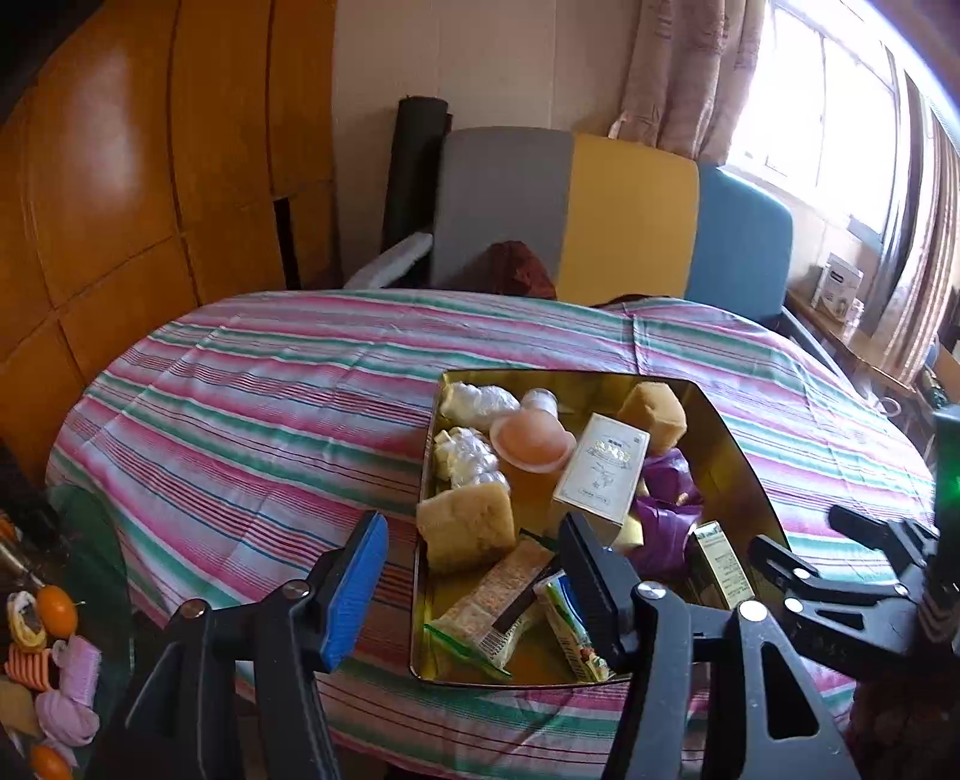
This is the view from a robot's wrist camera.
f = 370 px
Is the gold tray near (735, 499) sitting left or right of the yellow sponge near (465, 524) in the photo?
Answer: Right
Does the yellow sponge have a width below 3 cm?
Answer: No
